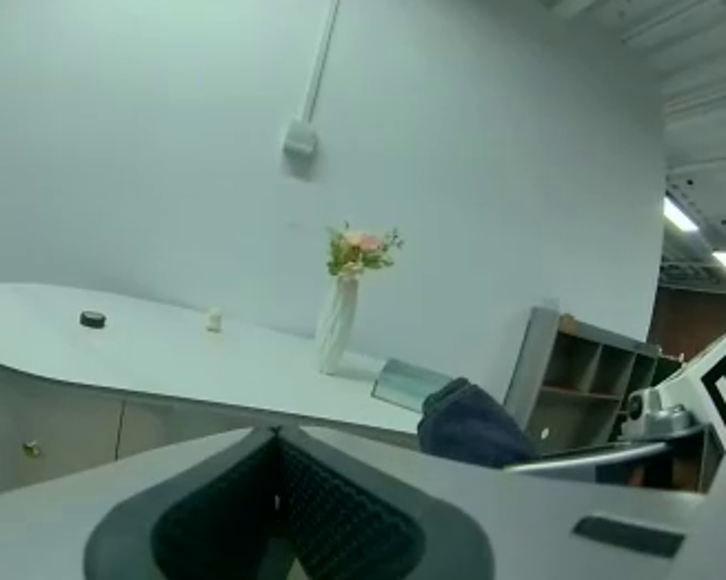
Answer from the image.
Identify the one closer to the camera: the point at (x=223, y=412) or the point at (x=496, y=383). Answer: The point at (x=223, y=412).
what is distance between the cloth at (x=474, y=423) and the point at (x=331, y=5) Answer: 127.2 cm.
In terms of distance to the camera, which is greater: the cloth at (x=474, y=423) or the point at (x=549, y=372)? Answer: The point at (x=549, y=372).
Find the distance between the point at (x=363, y=7) and the camera. Answer: 97.2 cm.
Give an estimate of the distance between the point at (x=223, y=412) and the point at (x=505, y=287). Answer: 111.2 cm.
Find the depth of the point at (x=229, y=370). Answer: 55.5 cm.
I need the actual distance from the point at (x=549, y=372) to the point at (x=363, y=7), not the on-screen one. Answer: 152.0 cm.
